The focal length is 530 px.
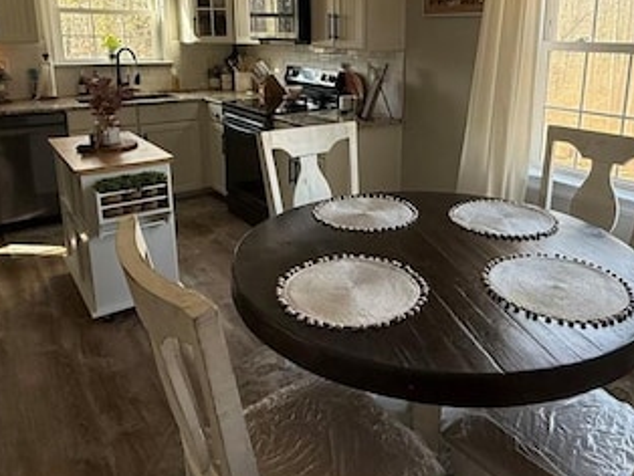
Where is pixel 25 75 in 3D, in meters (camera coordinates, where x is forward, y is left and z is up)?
(4.37, 2.33, 1.36)

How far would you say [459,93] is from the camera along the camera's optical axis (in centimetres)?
300

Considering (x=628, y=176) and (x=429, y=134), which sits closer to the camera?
(x=628, y=176)

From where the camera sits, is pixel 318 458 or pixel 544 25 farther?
pixel 544 25

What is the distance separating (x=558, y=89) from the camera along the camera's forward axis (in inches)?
101

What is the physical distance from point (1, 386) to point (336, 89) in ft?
8.39

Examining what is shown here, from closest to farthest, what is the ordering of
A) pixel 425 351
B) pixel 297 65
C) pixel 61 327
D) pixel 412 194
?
pixel 425 351 < pixel 412 194 < pixel 61 327 < pixel 297 65

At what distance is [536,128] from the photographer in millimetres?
2636

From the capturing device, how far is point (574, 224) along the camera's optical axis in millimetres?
1741

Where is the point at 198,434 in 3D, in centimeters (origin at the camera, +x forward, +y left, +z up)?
(120, 23, -39)

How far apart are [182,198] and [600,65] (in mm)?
3577

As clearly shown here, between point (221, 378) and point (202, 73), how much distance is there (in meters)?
4.70

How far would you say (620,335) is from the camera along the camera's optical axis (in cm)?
113

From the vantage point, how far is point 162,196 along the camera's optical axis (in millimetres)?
2814

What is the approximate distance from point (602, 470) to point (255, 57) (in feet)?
14.9

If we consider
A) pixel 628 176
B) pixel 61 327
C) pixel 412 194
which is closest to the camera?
pixel 412 194

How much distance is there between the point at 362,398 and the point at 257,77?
377 cm

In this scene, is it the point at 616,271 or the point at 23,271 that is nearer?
the point at 616,271

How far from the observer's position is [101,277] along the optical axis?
2825 millimetres

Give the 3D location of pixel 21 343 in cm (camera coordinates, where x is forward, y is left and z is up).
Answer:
(278, 137, -46)

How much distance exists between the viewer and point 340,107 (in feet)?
11.5

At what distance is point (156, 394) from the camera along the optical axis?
2387 millimetres

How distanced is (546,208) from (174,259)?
76.2 inches
